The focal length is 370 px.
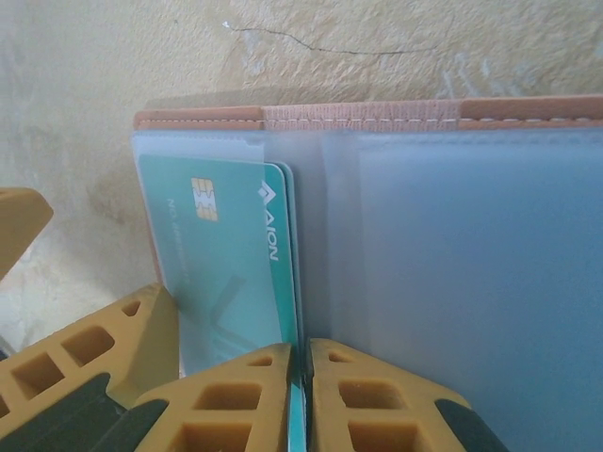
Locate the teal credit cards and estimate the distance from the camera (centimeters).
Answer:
(226, 273), 10.1 centimeters

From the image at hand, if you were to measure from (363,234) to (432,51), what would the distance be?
3.7 centimetres

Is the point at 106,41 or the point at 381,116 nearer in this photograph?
the point at 381,116

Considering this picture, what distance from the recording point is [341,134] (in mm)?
76

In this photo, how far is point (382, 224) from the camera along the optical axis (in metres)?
0.074

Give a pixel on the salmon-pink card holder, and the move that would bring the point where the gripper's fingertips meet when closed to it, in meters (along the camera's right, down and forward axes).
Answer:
(358, 118), offset (0.012, -0.056, -0.017)

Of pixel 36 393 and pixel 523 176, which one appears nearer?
pixel 523 176

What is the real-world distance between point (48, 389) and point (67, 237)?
13.4 centimetres

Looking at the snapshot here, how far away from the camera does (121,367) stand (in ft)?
0.284

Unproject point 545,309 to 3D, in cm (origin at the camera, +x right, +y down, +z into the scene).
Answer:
(4.1, 1.4, 6.2)

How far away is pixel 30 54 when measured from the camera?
16.7cm

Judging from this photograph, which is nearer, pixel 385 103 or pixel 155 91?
pixel 385 103

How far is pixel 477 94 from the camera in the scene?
6.4 centimetres

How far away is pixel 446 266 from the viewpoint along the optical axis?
2.72 inches

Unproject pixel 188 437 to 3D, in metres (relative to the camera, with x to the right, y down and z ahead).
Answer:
(-0.018, 0.035, 0.060)

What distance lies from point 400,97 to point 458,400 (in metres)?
0.056

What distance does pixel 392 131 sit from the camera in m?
0.072

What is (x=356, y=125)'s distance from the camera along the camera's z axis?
7.7 centimetres

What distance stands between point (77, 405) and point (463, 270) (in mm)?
83
